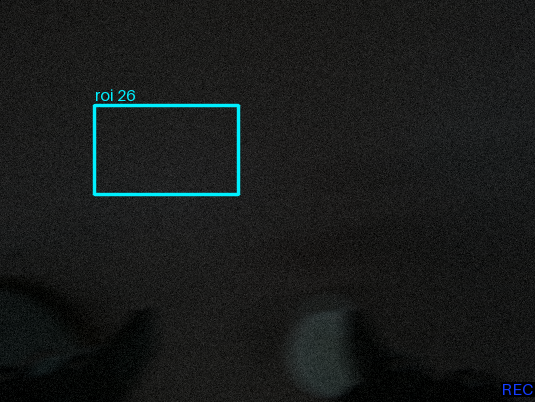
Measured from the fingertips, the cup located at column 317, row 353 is 0.142 metres away.
